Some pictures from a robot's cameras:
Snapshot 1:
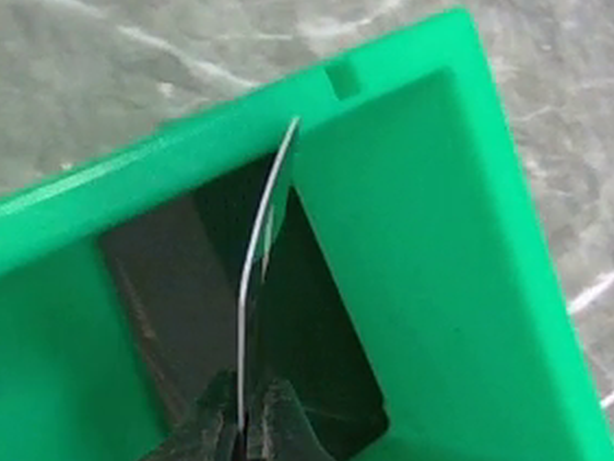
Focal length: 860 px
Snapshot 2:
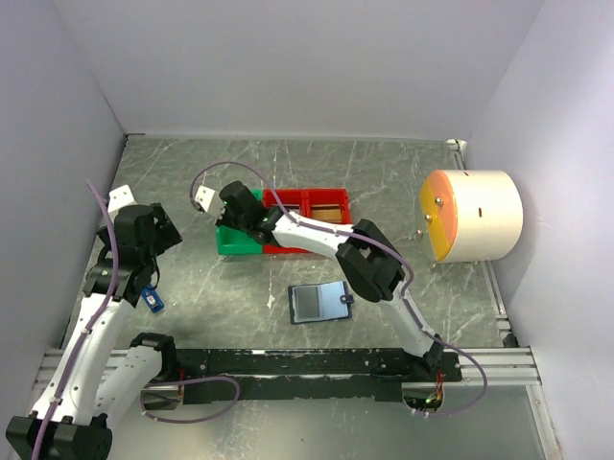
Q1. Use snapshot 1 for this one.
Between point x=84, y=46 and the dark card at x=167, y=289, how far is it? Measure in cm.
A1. 6.4 cm

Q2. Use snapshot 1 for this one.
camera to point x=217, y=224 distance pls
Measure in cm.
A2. 21.9 cm

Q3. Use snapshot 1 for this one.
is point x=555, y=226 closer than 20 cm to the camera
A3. no

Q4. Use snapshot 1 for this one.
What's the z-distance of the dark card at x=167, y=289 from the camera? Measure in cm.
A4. 21.4 cm

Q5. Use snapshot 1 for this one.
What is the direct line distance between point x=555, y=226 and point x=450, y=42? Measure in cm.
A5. 15.0 cm

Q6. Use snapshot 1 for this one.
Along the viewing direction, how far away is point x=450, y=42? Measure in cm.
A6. 16.7 cm

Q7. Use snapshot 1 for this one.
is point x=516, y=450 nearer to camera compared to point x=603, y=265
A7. yes

